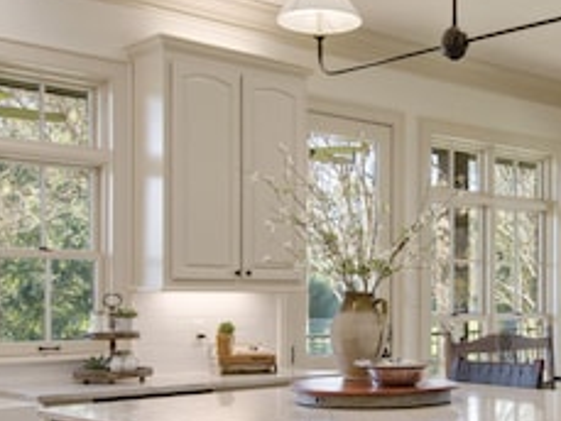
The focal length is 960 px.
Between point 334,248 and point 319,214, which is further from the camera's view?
point 319,214

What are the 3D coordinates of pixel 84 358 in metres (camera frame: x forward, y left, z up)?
(4.97, 0.95, -0.74)

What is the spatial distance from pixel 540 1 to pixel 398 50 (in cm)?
123

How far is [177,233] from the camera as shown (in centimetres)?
498

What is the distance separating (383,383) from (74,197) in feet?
8.22

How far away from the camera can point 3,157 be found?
4.92 meters

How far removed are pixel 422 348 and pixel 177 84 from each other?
244 centimetres

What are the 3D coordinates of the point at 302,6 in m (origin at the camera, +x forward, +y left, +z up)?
(3.24, -0.08, 0.66)

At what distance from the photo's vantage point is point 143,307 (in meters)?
5.18

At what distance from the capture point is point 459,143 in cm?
679

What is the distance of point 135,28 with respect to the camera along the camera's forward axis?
5239mm

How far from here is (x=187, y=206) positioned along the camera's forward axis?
5025 mm

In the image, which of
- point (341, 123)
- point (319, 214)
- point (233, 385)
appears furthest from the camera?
point (341, 123)

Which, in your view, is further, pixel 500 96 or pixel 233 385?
pixel 500 96

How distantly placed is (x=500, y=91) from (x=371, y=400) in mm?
4375

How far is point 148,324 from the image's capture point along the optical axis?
5179 millimetres

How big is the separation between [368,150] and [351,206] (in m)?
0.77

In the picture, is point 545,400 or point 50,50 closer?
point 545,400

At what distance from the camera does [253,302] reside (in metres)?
5.57

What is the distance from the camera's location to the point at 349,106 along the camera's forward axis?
6079 mm

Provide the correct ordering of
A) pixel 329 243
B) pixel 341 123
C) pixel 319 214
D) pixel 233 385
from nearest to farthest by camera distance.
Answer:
1. pixel 329 243
2. pixel 319 214
3. pixel 233 385
4. pixel 341 123

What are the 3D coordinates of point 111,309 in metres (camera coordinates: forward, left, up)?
(4.93, 0.82, -0.50)

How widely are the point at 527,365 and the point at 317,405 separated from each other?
1233mm
